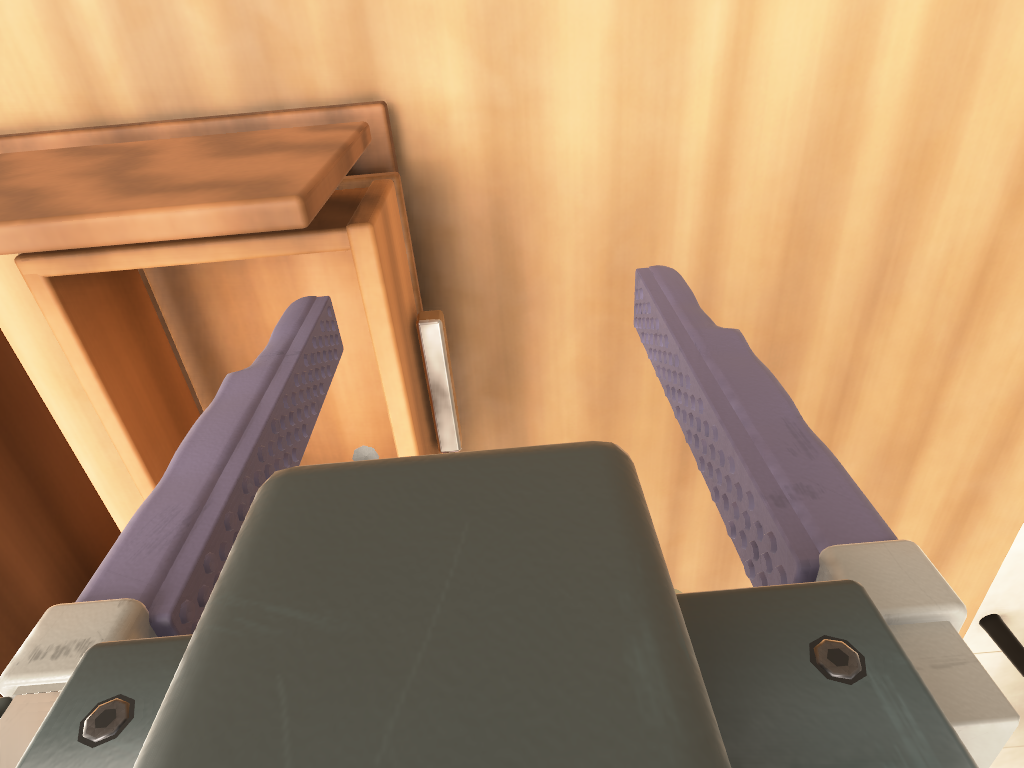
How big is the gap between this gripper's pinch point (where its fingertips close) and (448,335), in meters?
0.166

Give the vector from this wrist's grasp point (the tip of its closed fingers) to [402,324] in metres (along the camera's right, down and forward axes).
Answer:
(-0.034, -0.002, 0.066)

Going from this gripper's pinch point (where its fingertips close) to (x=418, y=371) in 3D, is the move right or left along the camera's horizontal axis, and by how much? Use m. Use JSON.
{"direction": "left", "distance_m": 0.033}

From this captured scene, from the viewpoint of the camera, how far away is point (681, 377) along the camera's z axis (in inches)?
4.92

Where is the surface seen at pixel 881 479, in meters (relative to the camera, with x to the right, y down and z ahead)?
(0.241, 0.062, 0.400)

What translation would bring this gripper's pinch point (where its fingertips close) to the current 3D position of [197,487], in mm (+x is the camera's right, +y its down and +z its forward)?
(-43, 37, -68)

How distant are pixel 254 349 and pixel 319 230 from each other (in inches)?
4.67

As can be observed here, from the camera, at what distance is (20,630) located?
0.851 ft

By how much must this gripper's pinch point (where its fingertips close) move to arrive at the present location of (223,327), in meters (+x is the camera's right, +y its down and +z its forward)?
(-0.129, -0.006, 0.123)

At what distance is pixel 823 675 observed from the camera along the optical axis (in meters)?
0.055

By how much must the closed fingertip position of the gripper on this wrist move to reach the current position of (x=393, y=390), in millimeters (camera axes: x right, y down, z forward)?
(-37, 23, 61)

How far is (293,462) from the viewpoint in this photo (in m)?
0.126

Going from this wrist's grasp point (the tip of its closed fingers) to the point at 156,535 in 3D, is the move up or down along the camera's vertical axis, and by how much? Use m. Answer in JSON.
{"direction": "down", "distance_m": 0.043}

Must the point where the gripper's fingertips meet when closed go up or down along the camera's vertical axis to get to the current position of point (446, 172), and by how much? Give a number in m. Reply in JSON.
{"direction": "up", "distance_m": 0.078}

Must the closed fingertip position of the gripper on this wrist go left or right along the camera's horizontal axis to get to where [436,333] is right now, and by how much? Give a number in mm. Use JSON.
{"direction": "left", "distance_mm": 24}

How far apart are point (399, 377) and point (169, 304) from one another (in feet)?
0.439

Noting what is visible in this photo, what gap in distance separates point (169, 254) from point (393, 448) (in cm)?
15.9

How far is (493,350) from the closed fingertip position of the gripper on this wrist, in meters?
0.169

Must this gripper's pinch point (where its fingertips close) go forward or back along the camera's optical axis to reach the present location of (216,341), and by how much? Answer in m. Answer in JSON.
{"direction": "forward", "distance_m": 0.126}

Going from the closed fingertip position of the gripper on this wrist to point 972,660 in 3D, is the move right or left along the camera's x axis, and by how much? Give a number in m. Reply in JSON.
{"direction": "right", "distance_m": 0.057}
